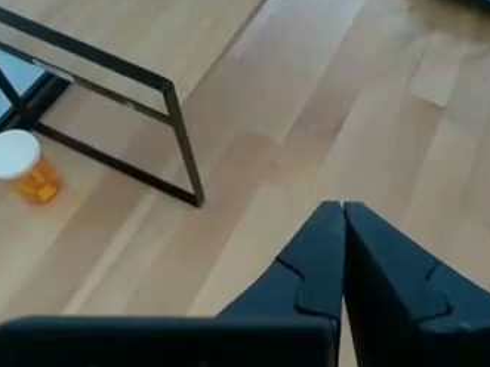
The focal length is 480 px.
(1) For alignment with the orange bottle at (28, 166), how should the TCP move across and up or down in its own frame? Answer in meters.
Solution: Go 0.237 m to the left and 0.096 m down.
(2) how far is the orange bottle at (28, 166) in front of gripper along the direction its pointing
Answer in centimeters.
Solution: About 27.5 cm along the axis.
